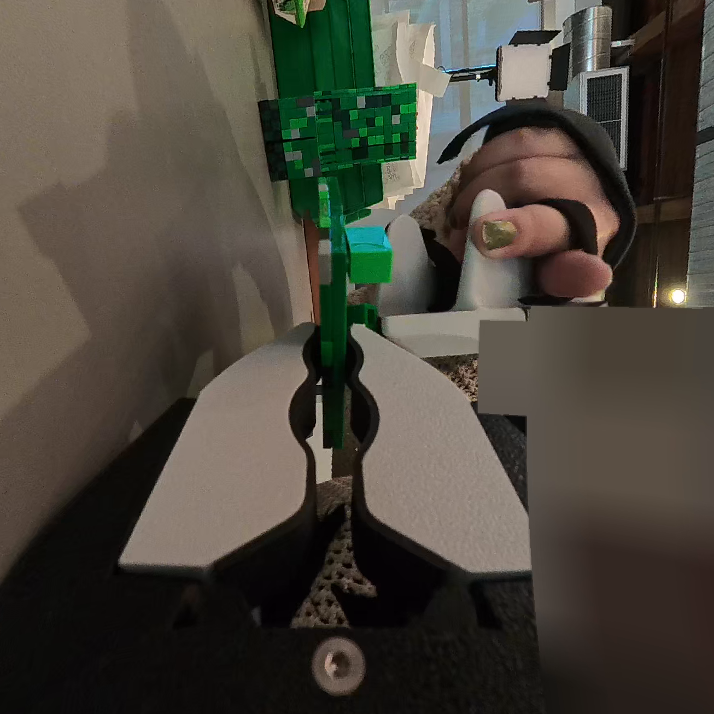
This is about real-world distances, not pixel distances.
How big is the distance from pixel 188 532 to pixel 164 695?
2.3cm

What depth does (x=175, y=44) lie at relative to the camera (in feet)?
0.54

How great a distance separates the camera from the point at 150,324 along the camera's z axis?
11.9 centimetres

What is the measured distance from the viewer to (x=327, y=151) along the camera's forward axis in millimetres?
433

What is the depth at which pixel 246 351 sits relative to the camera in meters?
0.24

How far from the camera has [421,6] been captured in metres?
3.83

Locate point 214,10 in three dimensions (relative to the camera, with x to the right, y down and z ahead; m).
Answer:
(-0.080, -0.193, 0.242)

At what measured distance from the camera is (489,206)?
6.44 inches

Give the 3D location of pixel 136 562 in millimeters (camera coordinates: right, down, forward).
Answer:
(-32, 30, 62)

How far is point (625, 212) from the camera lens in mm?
203

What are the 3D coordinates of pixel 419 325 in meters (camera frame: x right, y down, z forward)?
(0.020, -0.011, 0.148)

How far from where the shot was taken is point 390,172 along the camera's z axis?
602 millimetres

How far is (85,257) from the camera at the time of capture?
0.295 feet

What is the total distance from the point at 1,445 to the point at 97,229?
54 millimetres

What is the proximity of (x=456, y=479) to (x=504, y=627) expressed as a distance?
0.95 inches
